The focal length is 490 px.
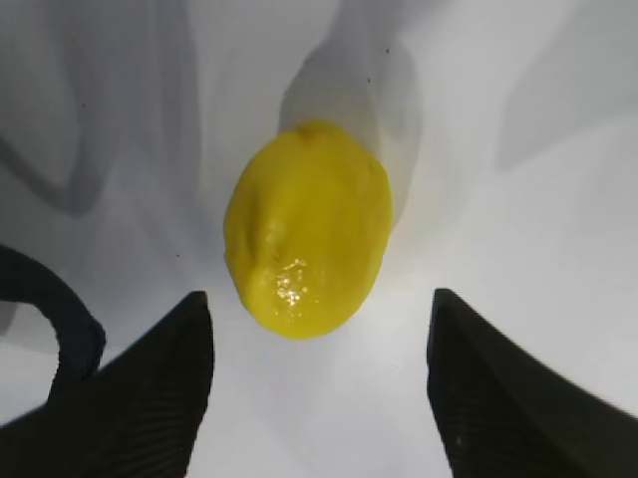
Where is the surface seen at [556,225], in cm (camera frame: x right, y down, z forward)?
(7.5, 0.1, 15.8)

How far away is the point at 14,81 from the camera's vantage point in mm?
215

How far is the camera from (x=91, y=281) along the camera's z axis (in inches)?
9.95

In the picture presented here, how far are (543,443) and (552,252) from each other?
11.1cm

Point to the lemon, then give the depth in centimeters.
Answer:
(307, 228), 13.8 centimeters

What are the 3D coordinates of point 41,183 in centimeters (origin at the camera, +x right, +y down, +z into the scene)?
(-13.4, -1.8, 23.6)

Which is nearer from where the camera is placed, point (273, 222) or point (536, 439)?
point (536, 439)

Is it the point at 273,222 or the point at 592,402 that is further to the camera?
the point at 273,222

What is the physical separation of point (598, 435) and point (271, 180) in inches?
4.02

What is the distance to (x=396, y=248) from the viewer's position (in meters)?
0.182

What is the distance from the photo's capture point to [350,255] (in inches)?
5.61

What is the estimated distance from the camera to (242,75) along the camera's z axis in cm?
17.6

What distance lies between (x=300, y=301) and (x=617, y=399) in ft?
0.399

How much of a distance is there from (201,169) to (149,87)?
37 mm

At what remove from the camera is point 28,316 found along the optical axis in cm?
28.6

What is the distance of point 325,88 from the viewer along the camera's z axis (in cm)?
16.7

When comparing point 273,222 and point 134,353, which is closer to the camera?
point 134,353

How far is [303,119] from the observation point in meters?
0.174
